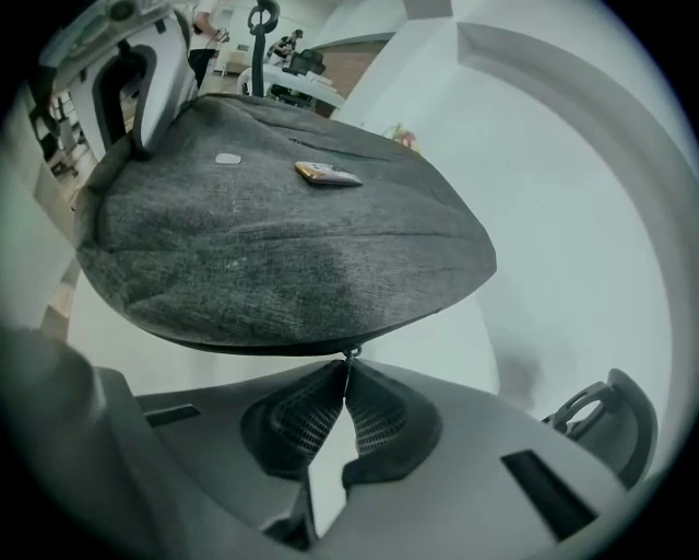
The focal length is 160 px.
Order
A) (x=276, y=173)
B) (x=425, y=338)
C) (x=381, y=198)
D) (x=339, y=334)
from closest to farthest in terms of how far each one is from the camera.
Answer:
(x=339, y=334), (x=276, y=173), (x=381, y=198), (x=425, y=338)

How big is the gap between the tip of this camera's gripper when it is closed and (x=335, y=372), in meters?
0.013

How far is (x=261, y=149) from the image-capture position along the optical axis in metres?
0.138

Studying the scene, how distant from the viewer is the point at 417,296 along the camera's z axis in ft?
0.335

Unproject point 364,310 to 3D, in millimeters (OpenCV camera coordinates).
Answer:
(8, 17, 82)

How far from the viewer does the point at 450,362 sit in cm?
19.7

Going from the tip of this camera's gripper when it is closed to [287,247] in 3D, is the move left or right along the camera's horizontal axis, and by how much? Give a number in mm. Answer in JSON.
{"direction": "left", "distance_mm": 24}

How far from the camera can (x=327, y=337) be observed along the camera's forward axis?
0.286ft

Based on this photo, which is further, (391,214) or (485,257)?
(485,257)

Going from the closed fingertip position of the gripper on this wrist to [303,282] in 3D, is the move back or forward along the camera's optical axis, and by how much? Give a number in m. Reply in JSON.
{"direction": "back", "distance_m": 0.031}

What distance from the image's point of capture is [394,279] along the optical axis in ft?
0.321

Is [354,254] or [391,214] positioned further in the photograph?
[391,214]

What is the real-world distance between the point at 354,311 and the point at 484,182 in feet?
2.247

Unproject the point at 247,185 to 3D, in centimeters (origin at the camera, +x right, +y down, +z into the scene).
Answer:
(-8.0, -7.3, 11.0)

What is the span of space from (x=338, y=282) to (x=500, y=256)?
57.9 centimetres

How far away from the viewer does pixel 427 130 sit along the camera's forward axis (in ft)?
1.884

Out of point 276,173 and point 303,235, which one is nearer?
point 303,235

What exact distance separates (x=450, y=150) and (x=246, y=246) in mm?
812

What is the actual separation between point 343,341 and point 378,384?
3.1cm

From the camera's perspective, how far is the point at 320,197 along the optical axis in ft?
0.450

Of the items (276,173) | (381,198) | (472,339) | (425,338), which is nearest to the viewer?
(276,173)

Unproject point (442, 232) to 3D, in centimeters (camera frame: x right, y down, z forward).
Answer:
(9.8, -4.6, 15.4)

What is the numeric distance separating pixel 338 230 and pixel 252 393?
0.326 ft

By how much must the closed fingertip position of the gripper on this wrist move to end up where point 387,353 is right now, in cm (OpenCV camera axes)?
(4.6, 2.3, 4.6)

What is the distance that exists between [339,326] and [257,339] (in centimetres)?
4.4

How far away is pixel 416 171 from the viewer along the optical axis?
24.0 centimetres

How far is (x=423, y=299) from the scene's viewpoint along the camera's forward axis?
0.342 feet
